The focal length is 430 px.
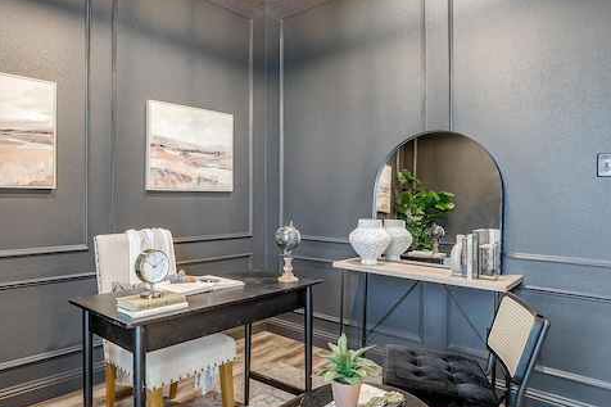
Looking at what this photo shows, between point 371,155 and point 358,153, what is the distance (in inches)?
4.7

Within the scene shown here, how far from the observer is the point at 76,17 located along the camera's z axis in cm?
269

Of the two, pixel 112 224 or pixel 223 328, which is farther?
pixel 112 224

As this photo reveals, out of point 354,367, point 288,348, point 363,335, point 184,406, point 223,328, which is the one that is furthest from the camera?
point 288,348

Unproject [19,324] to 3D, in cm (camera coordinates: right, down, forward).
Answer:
(-174, 74, 245)

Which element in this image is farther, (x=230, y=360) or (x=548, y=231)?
(x=548, y=231)

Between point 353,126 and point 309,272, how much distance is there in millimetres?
1354

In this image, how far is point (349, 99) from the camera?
11.8ft

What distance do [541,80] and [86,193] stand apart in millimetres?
2989

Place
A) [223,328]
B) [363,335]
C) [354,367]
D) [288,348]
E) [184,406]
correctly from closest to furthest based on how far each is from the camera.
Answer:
[354,367] < [223,328] < [184,406] < [363,335] < [288,348]

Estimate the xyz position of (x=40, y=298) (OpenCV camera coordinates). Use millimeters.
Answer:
(-1670, 600, 2542)

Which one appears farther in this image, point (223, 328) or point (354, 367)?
point (223, 328)

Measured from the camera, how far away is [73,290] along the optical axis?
2.71m

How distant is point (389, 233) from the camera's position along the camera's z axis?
323 centimetres

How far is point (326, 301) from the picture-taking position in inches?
149

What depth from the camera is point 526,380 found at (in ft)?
5.87

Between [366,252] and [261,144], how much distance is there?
63.3 inches

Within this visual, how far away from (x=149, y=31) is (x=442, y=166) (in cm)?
240

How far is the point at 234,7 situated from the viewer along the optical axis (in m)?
3.83

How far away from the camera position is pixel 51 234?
259 centimetres

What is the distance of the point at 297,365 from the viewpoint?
334cm

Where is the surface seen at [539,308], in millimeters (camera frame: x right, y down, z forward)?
(1424, 645, 2787)

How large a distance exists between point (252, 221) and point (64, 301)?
70.5 inches
